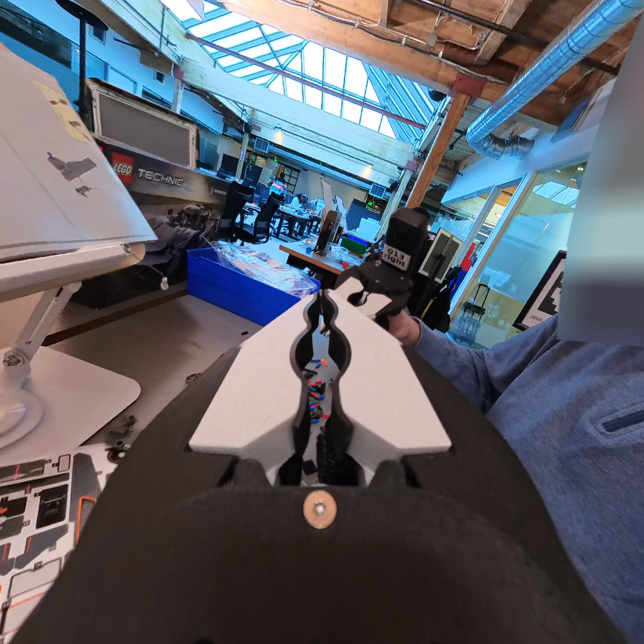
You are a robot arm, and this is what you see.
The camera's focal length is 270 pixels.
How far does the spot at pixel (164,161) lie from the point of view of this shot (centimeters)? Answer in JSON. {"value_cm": 47.7}
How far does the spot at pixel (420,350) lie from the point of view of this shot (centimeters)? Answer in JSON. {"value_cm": 41.9}
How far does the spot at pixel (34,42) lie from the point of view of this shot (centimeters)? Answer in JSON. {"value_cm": 441.6}
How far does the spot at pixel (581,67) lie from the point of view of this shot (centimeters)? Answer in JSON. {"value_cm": 293.1}
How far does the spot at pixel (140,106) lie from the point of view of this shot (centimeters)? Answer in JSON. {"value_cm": 69.2}
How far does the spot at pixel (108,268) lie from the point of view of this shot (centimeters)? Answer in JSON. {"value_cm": 27.0}
